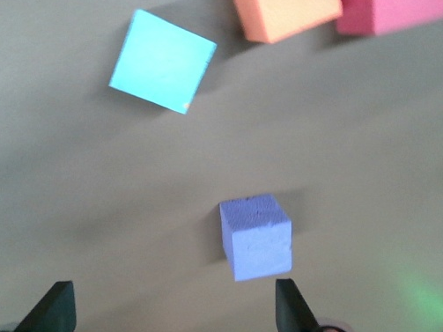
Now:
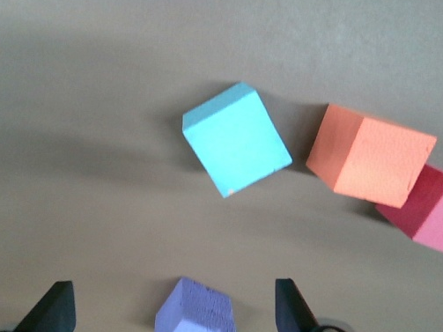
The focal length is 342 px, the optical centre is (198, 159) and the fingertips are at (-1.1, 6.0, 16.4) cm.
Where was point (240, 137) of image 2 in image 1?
[157, 55]
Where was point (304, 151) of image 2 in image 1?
[237, 30]
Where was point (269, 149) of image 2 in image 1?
[190, 48]
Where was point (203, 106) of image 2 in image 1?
[120, 53]
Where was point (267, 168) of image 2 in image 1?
[200, 65]
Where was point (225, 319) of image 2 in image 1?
[272, 212]
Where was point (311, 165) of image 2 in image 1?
[249, 36]
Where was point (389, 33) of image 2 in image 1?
out of view
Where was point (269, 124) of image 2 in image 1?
[173, 28]
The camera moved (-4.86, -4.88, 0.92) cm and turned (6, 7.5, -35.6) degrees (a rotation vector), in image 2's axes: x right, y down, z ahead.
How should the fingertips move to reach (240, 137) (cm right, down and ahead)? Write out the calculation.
Match in image 1: (157, 55)
Lens distortion: small
Without the rotation = (157, 55) rotated by (-6, -7.5, 35.6) degrees = (172, 72)
Parallax in x = 172 - 240 = -68 px
Pixels from centre = 172 - 198 = -26 px
Depth = (focal length * move right - pixels from centre * move ahead) / parallax = (342 * (-4.86) - (-26) * 0.92) / (-68) = (-1662.12 - (-23.92)) / (-68) = -1638.2 / (-68) = 24.1 cm
Right of the camera = (x - centre x) * depth / focal length = (240 - 198) * 24.1 / 342 = 3.0 cm
Down from the camera = (y - centre y) * depth / focal length = (137 - 159) * 24.1 / 342 = -1.6 cm
Offset = (right, down, depth) - fingertips = (3.0, -1.6, 24.1) - (-1.1, 6.0, 16.4) = (4.1, -7.6, 7.7) cm
Between the fingers? no
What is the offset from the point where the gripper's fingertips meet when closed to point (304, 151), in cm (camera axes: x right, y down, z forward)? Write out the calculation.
Match in image 1: (237, 30)
Lens distortion: small
Without the rotation = (237, 30) rotated by (-6, -7.5, 35.6) degrees = (248, 100)
Parallax in x = 248 - 304 = -56 px
Pixels from centre = 248 - 198 = 50 px
Depth = (focal length * move right - pixels from centre * move ahead) / parallax = (342 * (-4.86) - 50 * 0.92) / (-56) = (-1662.12 - 46) / (-56) = -1708.12 / (-56) = 30.5 cm
Right of the camera = (x - centre x) * depth / focal length = (304 - 198) * 30.5 / 342 = 9.5 cm
Down from the camera = (y - centre y) * depth / focal length = (151 - 159) * 30.5 / 342 = -0.7 cm
Offset = (right, down, depth) - fingertips = (9.5, -0.7, 30.5) - (-1.1, 6.0, 16.4) = (10.6, -6.7, 14.1) cm
Between the fingers? no
